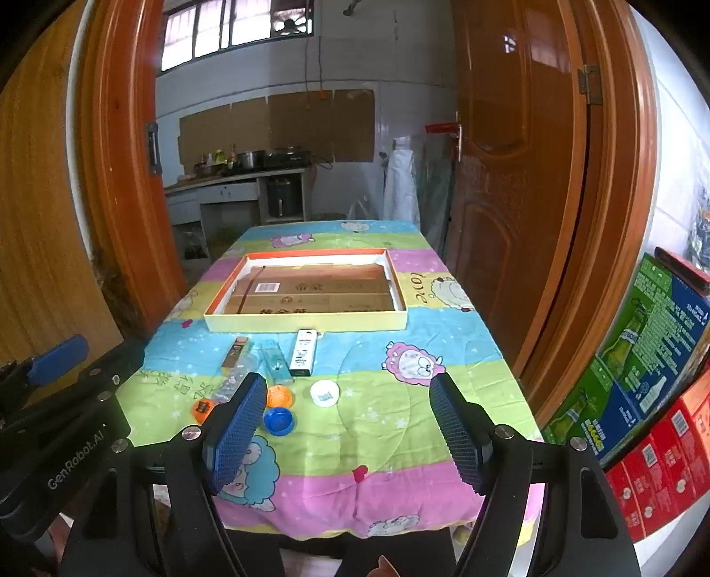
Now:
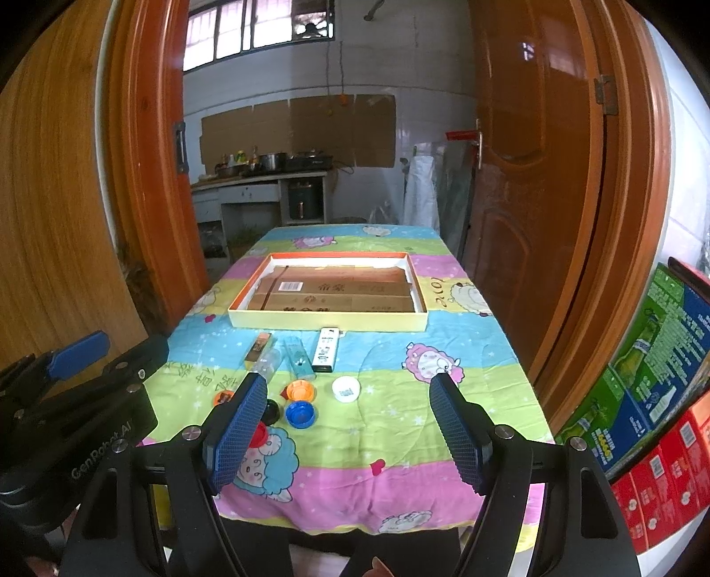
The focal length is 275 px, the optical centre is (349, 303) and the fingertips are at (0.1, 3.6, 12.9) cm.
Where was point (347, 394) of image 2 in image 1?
[327, 398]
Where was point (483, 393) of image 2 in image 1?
[468, 391]
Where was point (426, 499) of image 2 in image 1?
[412, 503]
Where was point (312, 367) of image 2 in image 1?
[290, 371]
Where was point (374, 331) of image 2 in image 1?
[353, 331]
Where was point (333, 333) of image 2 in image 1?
[310, 335]
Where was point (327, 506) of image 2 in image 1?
[312, 514]
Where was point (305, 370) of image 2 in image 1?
[282, 374]
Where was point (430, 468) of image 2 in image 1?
[415, 473]
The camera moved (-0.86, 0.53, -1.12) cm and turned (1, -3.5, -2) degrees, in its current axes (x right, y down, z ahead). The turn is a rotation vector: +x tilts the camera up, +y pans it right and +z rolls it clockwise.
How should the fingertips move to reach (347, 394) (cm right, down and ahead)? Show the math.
Match in image 1: (327, 398)
Lens distortion: small
Corrected for the turn = (327, 398) rotated by (-1, 3.5, 2) degrees = (340, 403)
Disparity in y = 403 - 394 = 9 px, too small to triangulate
Estimated depth ≈ 29.3 cm
Right of the camera ≈ -0.2 cm
Down from the camera ≈ 10.1 cm
From the fingertips = (right, down, depth) - fingertips = (-0.2, 10.1, 29.3) - (0.1, 3.6, 12.9) = (-0.3, 6.5, 16.4) cm
Between the fingers? no
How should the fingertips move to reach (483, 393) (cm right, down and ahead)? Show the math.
Match in image 1: (468, 391)
Lens distortion: too large to triangulate
Estimated depth ≈ 28.8 cm
Right of the camera ≈ 16.0 cm
Down from the camera ≈ 10.6 cm
From the fingertips = (right, down, depth) - fingertips = (16.0, 10.6, 28.8) - (0.1, 3.6, 12.9) = (15.9, 7.0, 15.9) cm
Between the fingers? no
